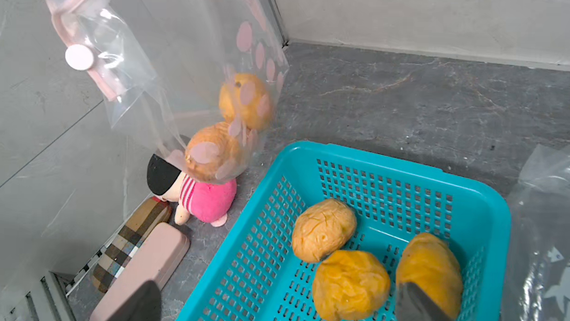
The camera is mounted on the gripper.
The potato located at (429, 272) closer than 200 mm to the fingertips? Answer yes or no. No.
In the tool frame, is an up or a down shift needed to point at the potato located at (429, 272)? Down.
